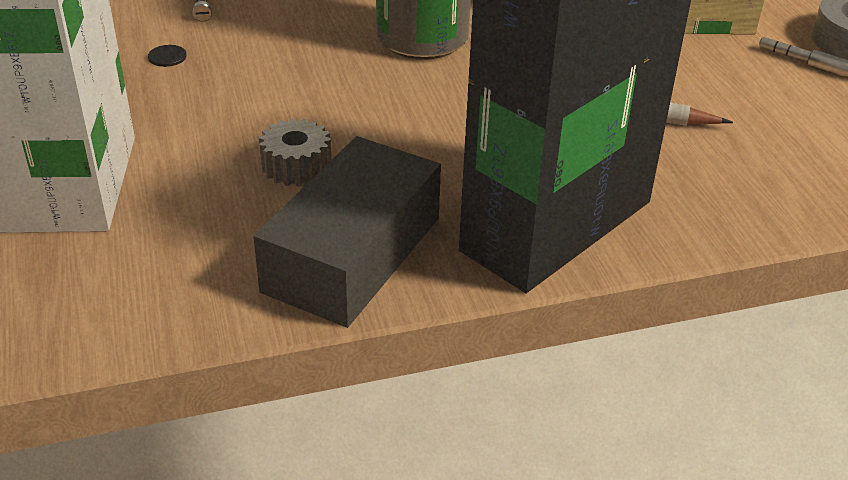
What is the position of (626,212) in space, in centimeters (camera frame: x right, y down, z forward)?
(9.2, -1.3, 48.0)

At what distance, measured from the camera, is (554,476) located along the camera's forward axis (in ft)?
4.699

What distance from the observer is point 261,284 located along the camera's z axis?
1.437ft

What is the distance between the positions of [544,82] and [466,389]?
1202 mm

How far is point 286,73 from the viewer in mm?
576

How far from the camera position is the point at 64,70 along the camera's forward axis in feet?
1.364

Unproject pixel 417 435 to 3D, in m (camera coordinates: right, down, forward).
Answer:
(-0.009, 0.275, 1.481)

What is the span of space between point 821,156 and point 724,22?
4.89 inches

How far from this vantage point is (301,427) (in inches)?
58.55

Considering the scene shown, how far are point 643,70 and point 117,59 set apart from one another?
0.791 feet

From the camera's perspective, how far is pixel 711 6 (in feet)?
1.994

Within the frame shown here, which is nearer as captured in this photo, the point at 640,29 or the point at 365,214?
the point at 640,29

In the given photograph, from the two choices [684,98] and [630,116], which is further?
[684,98]

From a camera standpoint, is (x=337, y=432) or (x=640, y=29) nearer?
(x=640, y=29)

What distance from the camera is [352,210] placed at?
1.430 ft

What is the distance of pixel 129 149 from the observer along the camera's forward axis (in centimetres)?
51.2

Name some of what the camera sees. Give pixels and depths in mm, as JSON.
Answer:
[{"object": "block", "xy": [348, 230], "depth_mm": 426}, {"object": "plug", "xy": [808, 56], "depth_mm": 590}]

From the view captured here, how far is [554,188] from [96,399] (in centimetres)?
19.6
